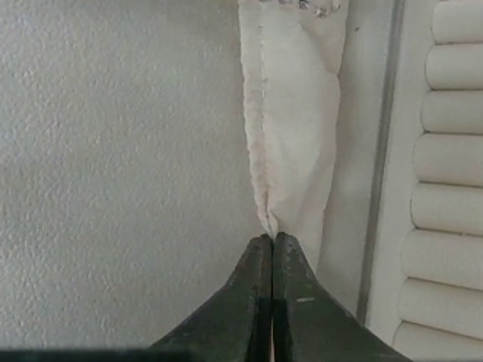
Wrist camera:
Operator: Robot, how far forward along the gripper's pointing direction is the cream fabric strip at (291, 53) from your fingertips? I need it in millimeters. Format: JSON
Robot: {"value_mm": 37}
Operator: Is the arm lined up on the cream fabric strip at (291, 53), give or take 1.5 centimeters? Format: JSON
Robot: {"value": false}
